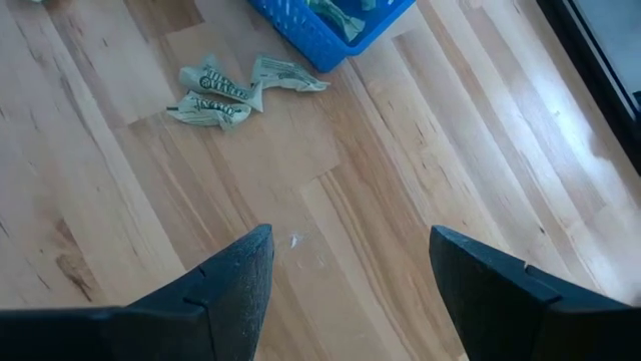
I'd like the distance from the camera to the spot at (601, 79). -> 320 millimetres
Depth of the spot at (469, 168) from the viewer? -> 273 millimetres
How far away does the spot at (126, 72) sit from the point where this was shot? -> 212 millimetres
What depth does the camera see the spot at (598, 267) at? -> 294 millimetres
How much distance lies between the spot at (601, 79) and the spot at (87, 46), point to point? -> 444 millimetres
